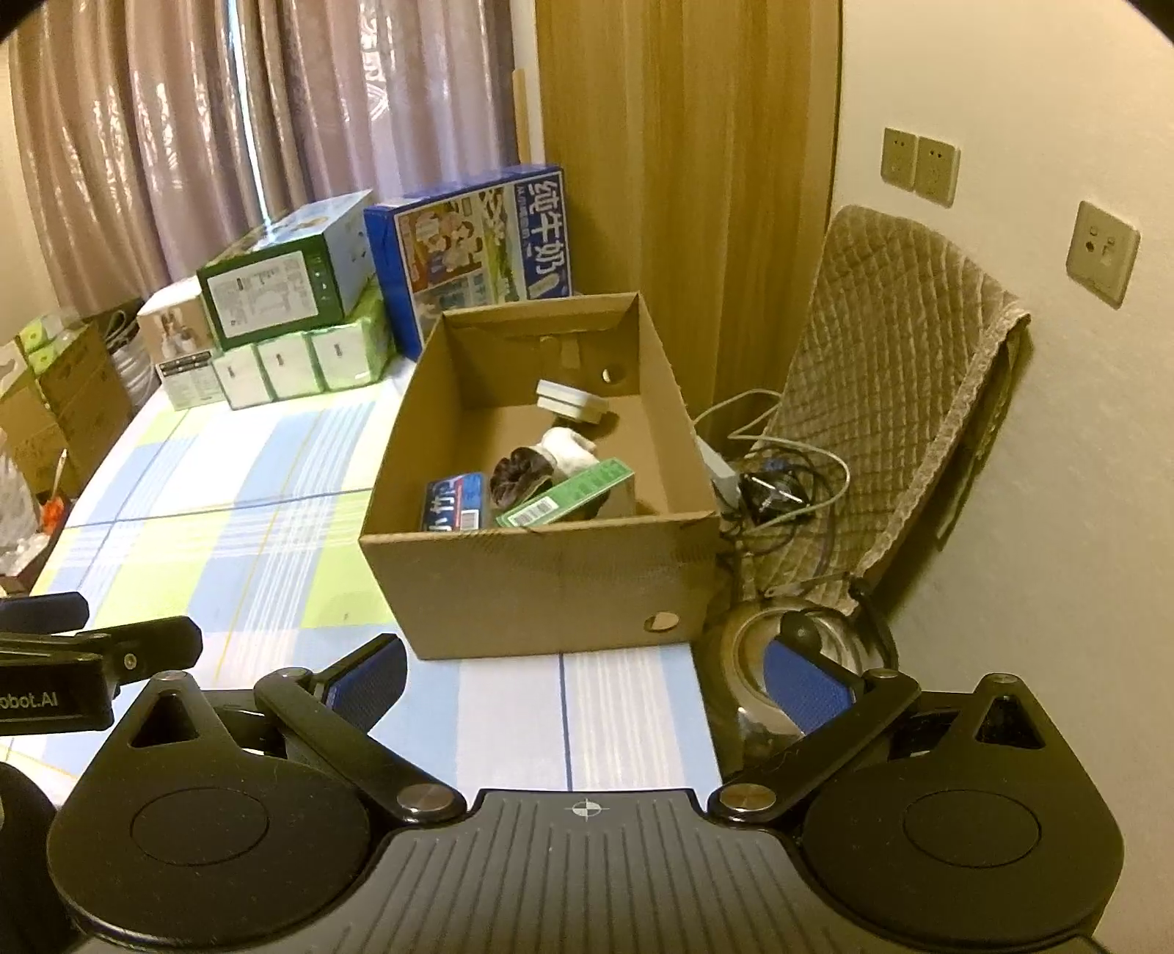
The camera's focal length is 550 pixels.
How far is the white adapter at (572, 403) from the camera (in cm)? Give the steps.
Actual size ~ 7.4 cm
Edge pixels: (536, 390), (603, 415)
Size in pixels = sqrt((603 - 536)**2 + (415 - 390)**2) = 72 px
Distance = focal length * actual size / size in pixels = 550 * 7.4 / 72 = 56.5 cm
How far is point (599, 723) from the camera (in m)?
0.351
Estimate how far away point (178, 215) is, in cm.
121.6
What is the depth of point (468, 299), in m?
0.711
